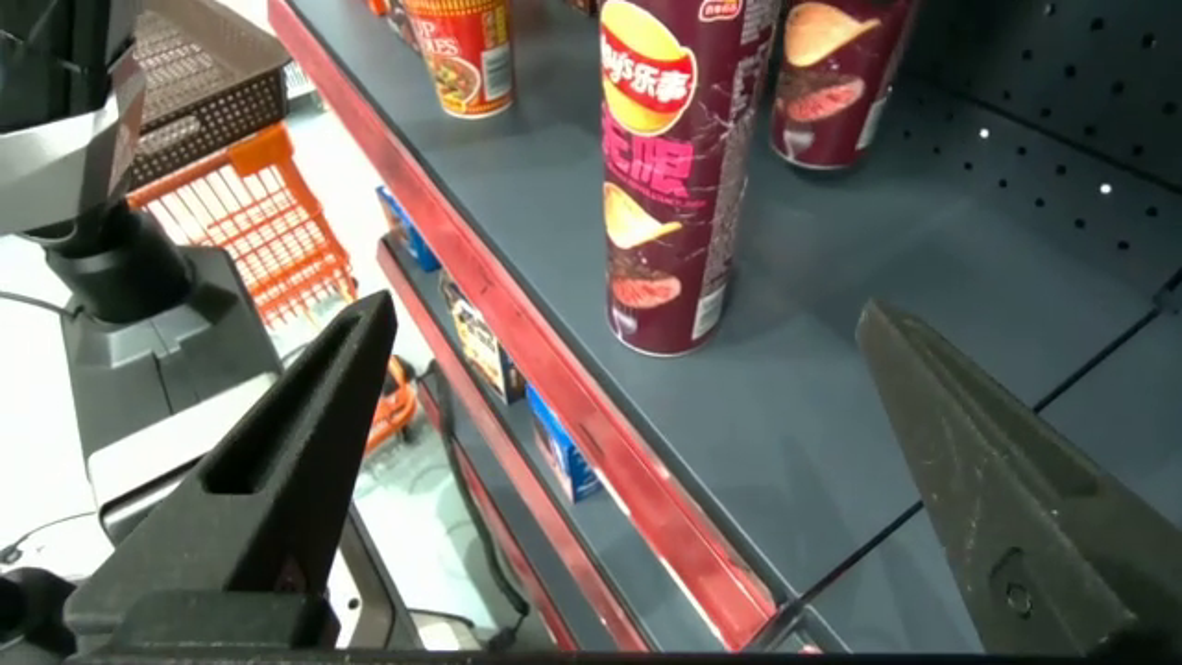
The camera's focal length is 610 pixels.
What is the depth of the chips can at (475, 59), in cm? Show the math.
Actual size: about 6.5 cm
Endpoints: (425, 59), (510, 59)
Size in the image = 510 - 425 = 85 px
Depth = focal length * actual size / size in the image = 610 * 6.5 / 85 = 46.6 cm
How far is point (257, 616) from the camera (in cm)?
6.1
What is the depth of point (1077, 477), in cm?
7.8
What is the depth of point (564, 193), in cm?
44.1
